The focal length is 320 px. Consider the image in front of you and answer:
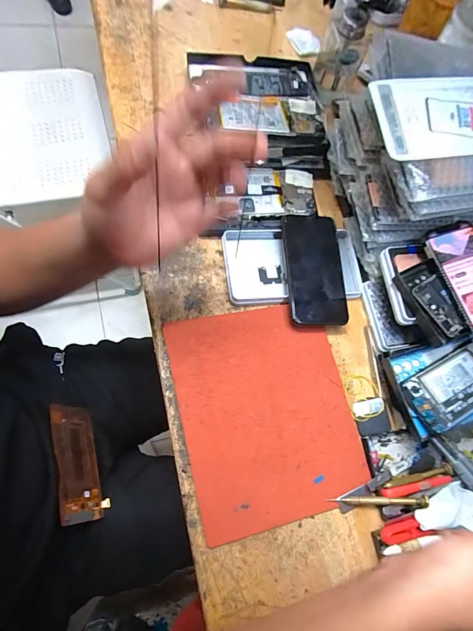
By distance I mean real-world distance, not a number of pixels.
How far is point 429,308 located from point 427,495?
21.3 cm

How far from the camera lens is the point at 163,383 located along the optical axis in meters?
0.370

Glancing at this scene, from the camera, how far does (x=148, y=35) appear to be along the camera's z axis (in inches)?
22.67

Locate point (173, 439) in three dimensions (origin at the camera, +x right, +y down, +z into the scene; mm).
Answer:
(-71, 144, 344)

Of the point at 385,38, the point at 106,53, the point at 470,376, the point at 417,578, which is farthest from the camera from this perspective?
the point at 106,53

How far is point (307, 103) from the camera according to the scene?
522mm

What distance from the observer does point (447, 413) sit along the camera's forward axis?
34.5cm

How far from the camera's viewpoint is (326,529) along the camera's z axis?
0.322m

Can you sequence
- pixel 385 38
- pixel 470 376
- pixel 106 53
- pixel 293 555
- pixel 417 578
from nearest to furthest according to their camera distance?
pixel 417 578 < pixel 293 555 < pixel 470 376 < pixel 385 38 < pixel 106 53

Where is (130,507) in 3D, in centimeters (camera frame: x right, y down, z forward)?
(-14.7, 27.1, 40.5)

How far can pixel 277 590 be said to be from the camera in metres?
0.288

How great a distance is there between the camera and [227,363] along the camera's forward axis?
0.386 metres

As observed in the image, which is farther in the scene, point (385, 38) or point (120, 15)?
point (120, 15)

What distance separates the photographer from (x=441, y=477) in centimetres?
34.4

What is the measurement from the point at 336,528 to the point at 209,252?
1.226 ft

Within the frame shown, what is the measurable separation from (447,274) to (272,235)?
0.221m

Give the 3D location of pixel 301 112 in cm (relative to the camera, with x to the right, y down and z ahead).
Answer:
(9.0, -26.4, 51.3)

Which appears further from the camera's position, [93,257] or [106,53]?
[106,53]

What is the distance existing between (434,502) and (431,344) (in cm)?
18.2

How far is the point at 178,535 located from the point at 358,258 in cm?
46.2

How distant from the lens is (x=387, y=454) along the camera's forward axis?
14.36 inches

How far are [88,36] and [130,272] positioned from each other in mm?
950

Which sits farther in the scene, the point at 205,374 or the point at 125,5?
the point at 125,5
